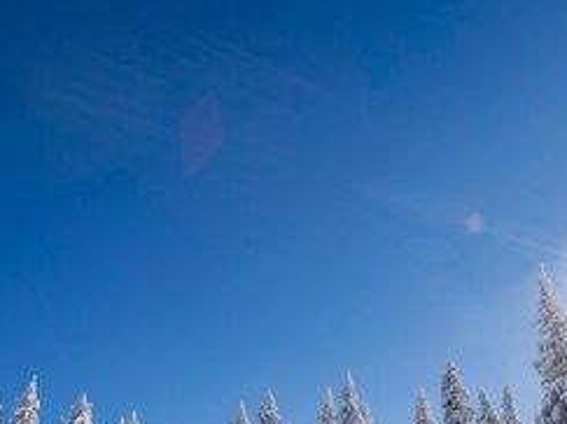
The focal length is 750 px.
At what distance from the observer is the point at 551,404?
26.8 m

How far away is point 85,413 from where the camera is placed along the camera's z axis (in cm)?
4538

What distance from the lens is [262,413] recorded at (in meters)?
43.6

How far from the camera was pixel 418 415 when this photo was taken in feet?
126
